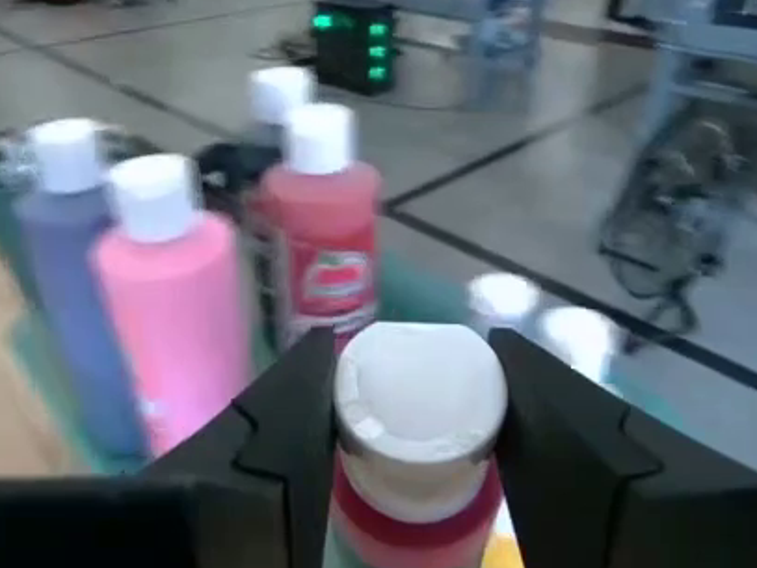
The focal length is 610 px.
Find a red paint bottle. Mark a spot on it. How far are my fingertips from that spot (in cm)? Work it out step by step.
Where the fingertips would meet: at (418, 356), depth: about 10.9 cm
Red paint bottle: at (318, 190), depth: about 24.9 cm
Ahead = object depth - fingertip depth = 24.9 - 10.9 = 14.0 cm
Right of the fingertips: about -2.7 cm
Down from the fingertips: about -4.4 cm
Total distance = sqrt(ahead^2 + right^2 + down^2) = sqrt(14.0^2 + (-2.7)^2 + (-4.4)^2) = 14.9 cm
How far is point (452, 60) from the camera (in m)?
3.845
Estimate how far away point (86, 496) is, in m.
0.034
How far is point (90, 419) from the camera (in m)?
0.294
